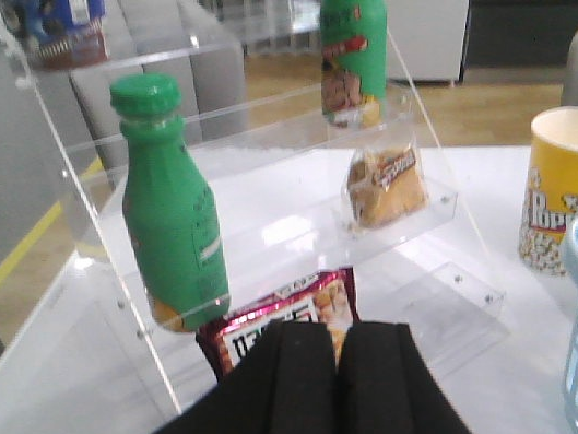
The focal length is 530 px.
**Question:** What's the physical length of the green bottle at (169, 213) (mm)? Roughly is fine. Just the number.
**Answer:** 195

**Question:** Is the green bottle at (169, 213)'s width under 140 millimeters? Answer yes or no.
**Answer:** Yes.

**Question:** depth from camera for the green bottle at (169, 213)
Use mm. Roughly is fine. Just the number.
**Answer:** 372

